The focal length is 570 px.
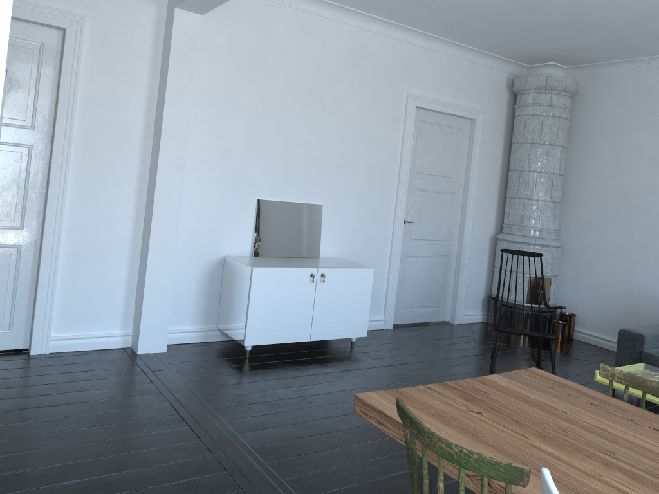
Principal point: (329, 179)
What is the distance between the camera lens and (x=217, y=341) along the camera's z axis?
15.9 feet

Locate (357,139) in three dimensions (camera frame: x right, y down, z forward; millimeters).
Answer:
(276, -390, 5582)

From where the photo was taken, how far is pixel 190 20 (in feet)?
14.4

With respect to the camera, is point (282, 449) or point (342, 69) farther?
point (342, 69)

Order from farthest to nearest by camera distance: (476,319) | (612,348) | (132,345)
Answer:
(476,319) → (612,348) → (132,345)

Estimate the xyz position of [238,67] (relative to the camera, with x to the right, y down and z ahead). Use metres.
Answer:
(-0.78, -0.96, 4.84)

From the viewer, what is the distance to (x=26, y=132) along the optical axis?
4027mm

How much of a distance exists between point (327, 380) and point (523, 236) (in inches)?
126

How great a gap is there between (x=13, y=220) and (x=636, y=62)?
6.07 m

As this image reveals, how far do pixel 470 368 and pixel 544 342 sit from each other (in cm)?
164

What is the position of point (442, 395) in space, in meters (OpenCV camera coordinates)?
(0.42, 0.80, 2.09)

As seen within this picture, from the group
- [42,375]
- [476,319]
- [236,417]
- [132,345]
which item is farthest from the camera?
[476,319]

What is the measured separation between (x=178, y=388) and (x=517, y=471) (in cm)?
284

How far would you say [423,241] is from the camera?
6.23m

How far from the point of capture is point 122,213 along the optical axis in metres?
4.37

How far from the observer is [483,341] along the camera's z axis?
19.0 ft

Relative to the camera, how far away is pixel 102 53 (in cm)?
423

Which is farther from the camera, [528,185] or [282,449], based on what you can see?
[528,185]

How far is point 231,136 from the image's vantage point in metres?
4.84

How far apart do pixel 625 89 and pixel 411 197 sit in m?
2.62

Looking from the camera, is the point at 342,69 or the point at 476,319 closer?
the point at 342,69

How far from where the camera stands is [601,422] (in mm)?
1987

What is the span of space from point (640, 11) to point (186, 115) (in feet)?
12.3
